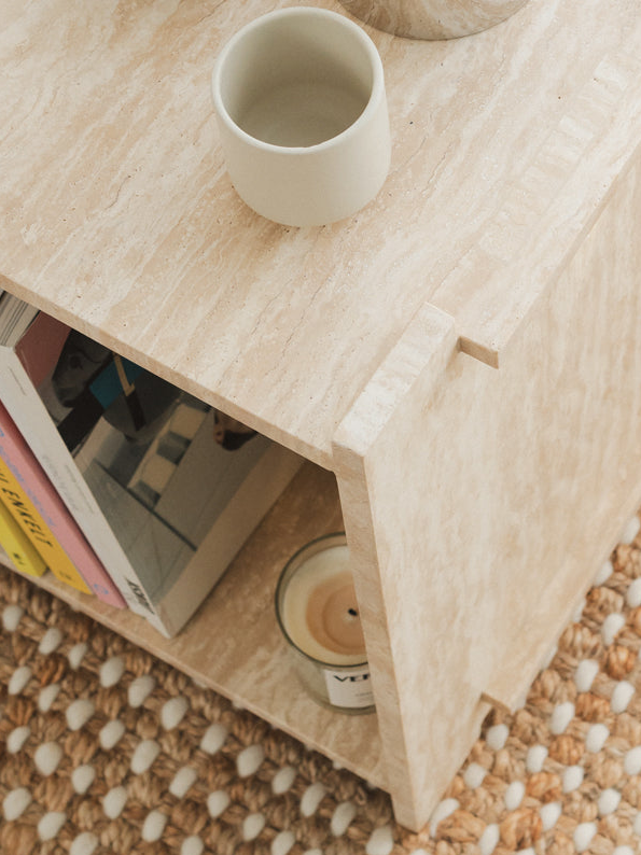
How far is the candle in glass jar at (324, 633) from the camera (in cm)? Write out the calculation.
Endpoints: (322, 537), (353, 711)
True span ≈ 10.4 cm
Span in pixels = √((353 - 322)² + (711 - 537)²) = 177 px
Focal length ≈ 1860 px
Distance from the camera = focal length · true span / span in pixels = 1860 · 10.4 / 177 = 109.3 cm
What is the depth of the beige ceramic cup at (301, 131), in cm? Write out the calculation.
Endpoints: (301, 7), (301, 227)
True span ≈ 9.5 cm
Span in pixels = 227 - 7 = 220 px
Distance from the camera = focal length · true span / span in pixels = 1860 · 9.5 / 220 = 80.3 cm
